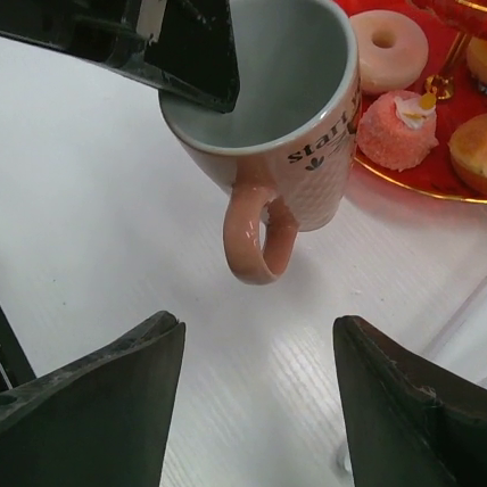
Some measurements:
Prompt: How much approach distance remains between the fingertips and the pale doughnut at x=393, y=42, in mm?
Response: Still 258 millimeters.

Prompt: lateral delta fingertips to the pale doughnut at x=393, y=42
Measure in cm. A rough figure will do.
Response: 10 centimeters to the right, approximately.

